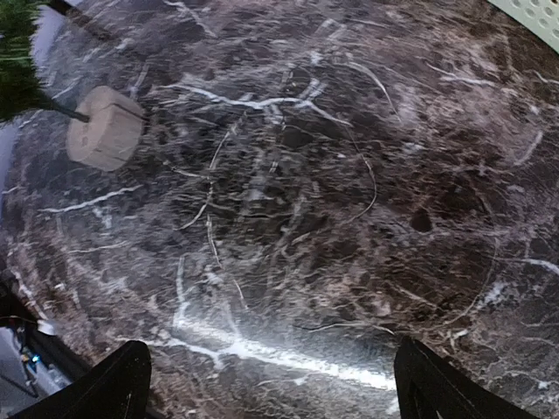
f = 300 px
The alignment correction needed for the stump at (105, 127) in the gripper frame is 17.7 centimeters left and 4.8 centimeters up.
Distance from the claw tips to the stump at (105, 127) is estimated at 28.8 centimeters.
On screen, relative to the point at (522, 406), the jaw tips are higher.
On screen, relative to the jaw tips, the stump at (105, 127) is higher.
